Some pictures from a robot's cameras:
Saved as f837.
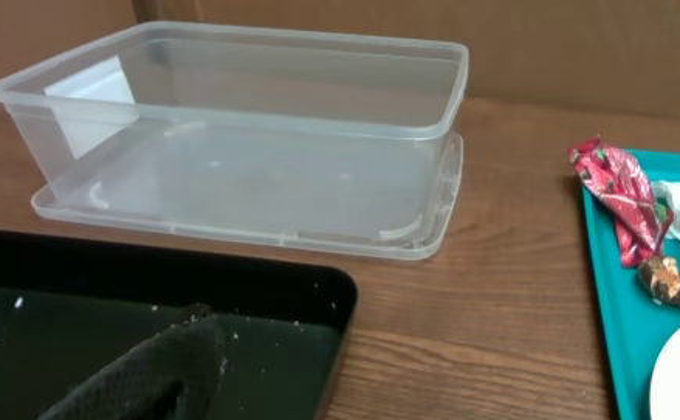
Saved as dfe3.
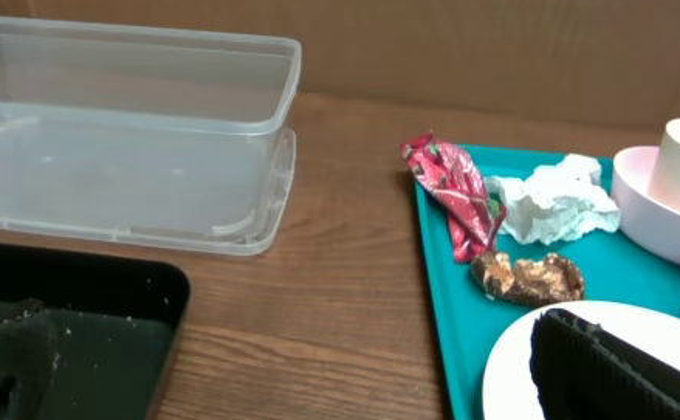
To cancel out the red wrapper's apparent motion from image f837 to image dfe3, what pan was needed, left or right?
left

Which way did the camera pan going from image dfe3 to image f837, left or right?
left

